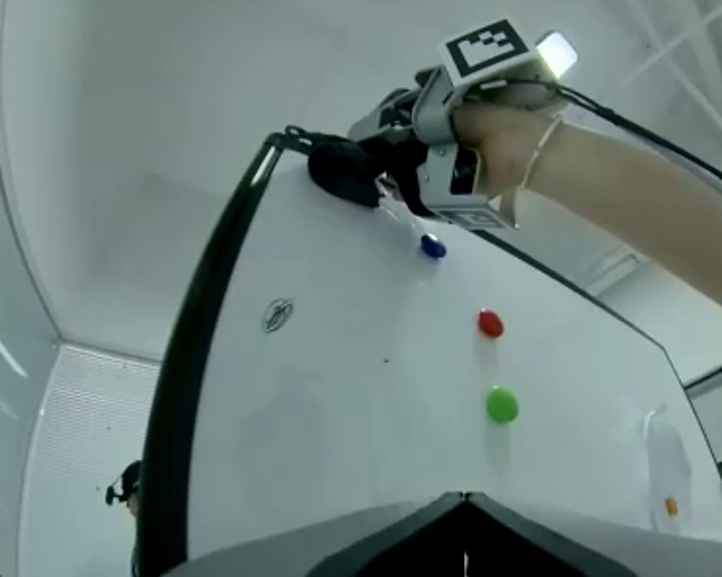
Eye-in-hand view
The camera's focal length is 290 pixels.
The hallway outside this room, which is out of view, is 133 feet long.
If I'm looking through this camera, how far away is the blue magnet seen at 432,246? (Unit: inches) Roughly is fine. 11 inches from the camera.
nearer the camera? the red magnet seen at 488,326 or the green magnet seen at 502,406 The green magnet, I think.
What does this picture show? A tilted, wide-angle view of a whiteboard with colourful round magnets on it, while a person's arm with a gripper device holds a dark object near one corner of the board.
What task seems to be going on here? Someone seems to be using hand-held grippers to work at a whiteboard, perhaps to wipe it or move things on it.
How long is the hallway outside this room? 133 feet
